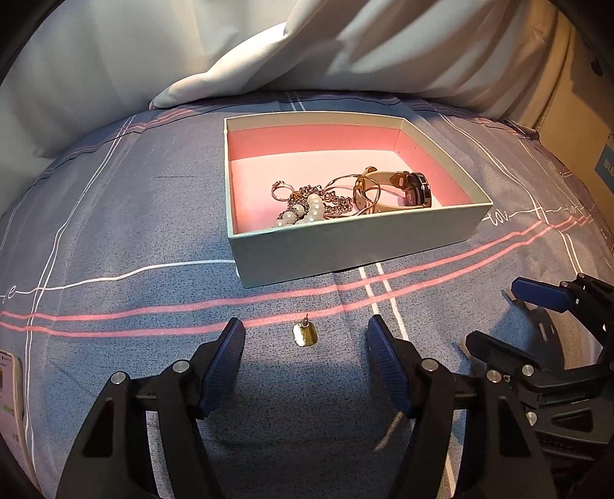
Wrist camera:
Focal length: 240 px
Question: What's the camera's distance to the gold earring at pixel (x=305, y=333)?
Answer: 12.6 centimeters

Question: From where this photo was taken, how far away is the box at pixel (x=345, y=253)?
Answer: 13.9 centimeters

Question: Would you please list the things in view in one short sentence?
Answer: There is an open box holding a watch and other jewellery, a small gold-coloured pendant, a blue patterned cloth, pale draped fabric, and black gripper parts.

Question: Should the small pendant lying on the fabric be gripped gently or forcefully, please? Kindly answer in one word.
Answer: Gently

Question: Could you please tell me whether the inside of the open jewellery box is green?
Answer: No, it's pink.

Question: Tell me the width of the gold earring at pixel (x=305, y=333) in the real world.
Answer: 1.3 centimeters

